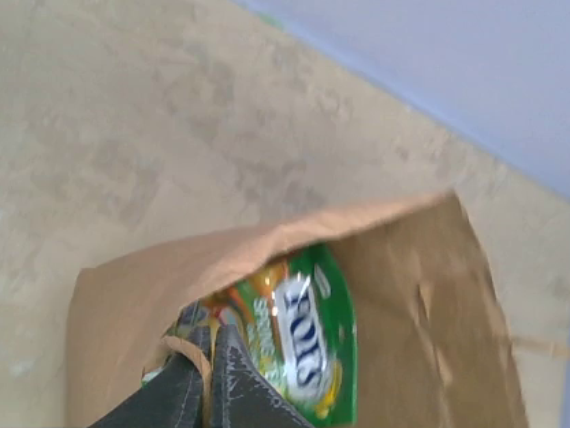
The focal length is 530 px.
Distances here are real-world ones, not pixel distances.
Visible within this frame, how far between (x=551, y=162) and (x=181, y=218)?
601mm

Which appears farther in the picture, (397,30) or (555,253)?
(555,253)

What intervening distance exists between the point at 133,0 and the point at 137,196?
0.21 meters

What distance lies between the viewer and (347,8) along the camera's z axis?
63.4cm

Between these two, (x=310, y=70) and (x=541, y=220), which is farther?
(x=541, y=220)

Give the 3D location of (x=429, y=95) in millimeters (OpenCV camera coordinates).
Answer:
(197, -162, 754)

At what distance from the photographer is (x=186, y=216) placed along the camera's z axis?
564 millimetres

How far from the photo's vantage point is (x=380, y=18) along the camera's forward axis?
2.095 ft

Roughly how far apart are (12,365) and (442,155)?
61.4cm

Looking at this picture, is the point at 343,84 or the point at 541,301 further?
the point at 541,301

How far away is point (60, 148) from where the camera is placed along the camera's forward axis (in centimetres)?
50.6

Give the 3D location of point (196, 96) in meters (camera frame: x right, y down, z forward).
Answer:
(-0.099, -0.130, 0.592)

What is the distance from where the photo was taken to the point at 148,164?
21.68 inches

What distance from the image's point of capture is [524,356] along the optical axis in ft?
2.67

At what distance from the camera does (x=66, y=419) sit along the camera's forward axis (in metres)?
0.46

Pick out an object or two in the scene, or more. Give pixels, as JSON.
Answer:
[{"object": "green-yellow packet", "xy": [302, 330]}]

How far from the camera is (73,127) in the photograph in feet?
1.69

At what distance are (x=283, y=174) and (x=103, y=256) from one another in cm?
23.5
